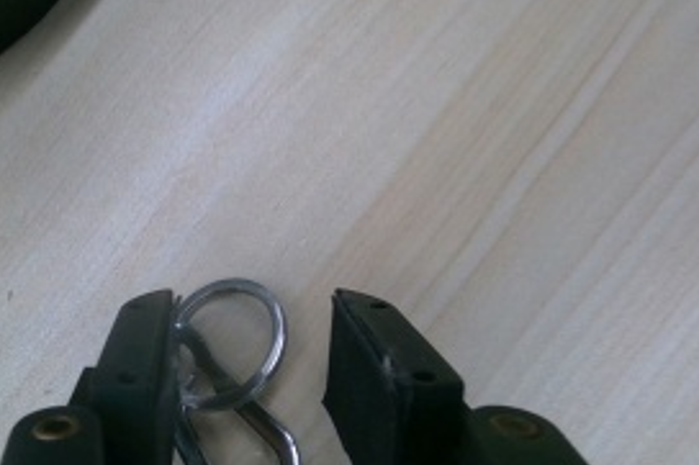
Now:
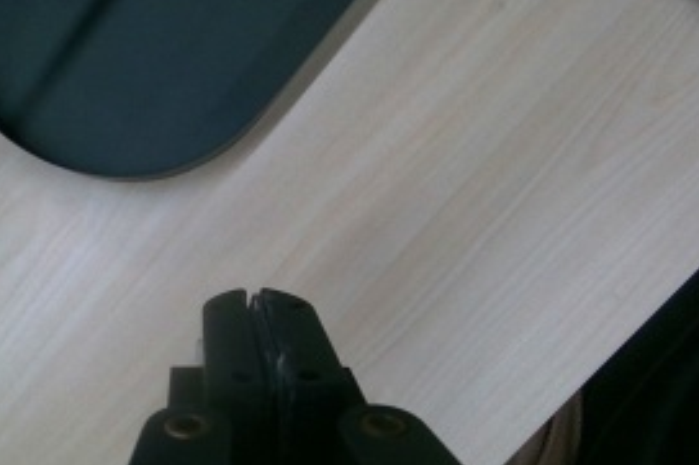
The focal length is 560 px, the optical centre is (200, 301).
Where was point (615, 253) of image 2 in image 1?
out of view
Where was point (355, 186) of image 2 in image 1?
[260, 95]
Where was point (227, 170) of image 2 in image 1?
[16, 83]
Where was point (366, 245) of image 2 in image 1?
[290, 206]
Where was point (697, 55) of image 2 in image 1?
out of view
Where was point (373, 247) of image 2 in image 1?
[306, 210]
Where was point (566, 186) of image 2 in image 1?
[677, 68]
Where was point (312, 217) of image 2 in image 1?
[181, 158]
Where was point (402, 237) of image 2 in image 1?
[360, 187]
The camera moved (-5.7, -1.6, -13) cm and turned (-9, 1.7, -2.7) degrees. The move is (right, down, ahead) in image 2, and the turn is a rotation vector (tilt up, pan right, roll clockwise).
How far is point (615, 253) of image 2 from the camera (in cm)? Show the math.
Match in image 1: out of view, so can't triangulate
Estimated depth ≈ 25.6 cm
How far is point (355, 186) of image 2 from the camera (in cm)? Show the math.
Match in image 1: (260, 95)
Lens distortion: small
With the camera's turn undone = (260, 95) rotated by (9, -1.7, 2.7) degrees = (260, -8)
Parallax in y = -8 - 186 = -194 px
Pixels from centre = -8 - 301 = -309 px
Depth = (focal length × move down - pixels from centre × move ahead) / parallax = (560 × (-1.6) - (-309) × (-13)) / (-194) = (-896 - 4017) / (-194) = -4913 / (-194) = 25.3 cm
